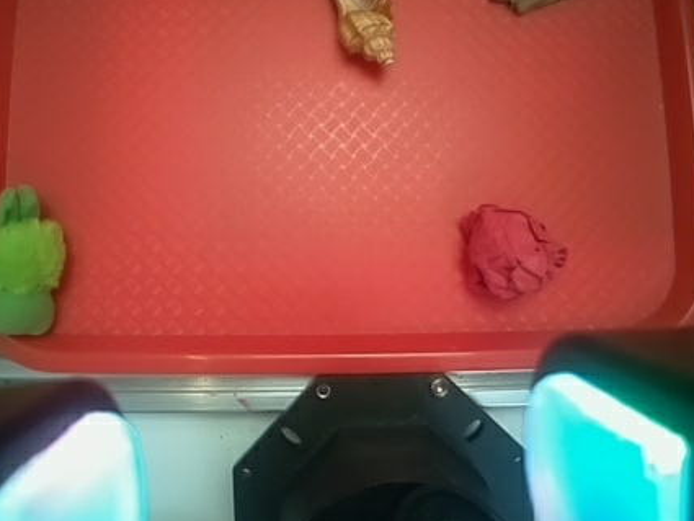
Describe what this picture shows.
A wrist camera looks down at a red tray holding a spiral seashell, a crumpled red wad, a fuzzy green item and a brownish piece at the top edge, with the gripper at the bottom.
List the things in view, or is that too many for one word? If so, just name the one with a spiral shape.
Seashell
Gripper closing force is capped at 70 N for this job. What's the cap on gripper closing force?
The closing force is capped at 70 N.
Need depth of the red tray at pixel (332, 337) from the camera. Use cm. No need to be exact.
28cm
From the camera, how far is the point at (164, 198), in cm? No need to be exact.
28cm
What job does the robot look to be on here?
It looks set up to pick small objects from a tray.
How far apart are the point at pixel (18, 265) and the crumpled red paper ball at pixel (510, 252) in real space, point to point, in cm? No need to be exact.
24cm
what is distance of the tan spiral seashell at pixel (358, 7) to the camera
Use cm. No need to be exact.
27cm
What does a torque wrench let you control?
How tightly a fastener is turned
